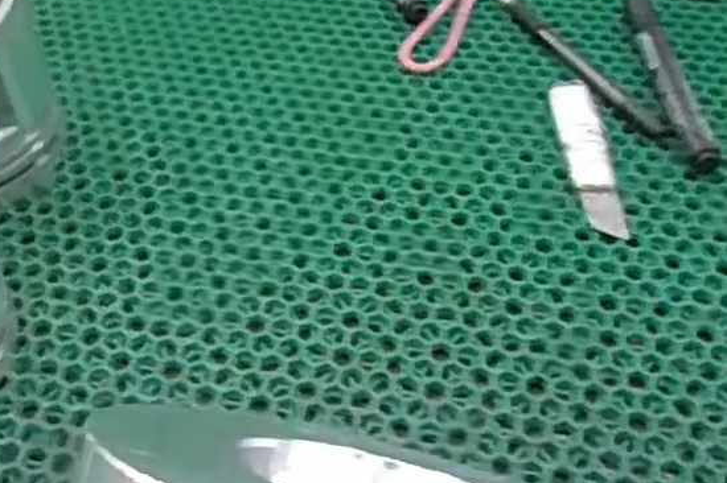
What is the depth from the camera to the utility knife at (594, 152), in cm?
43.9
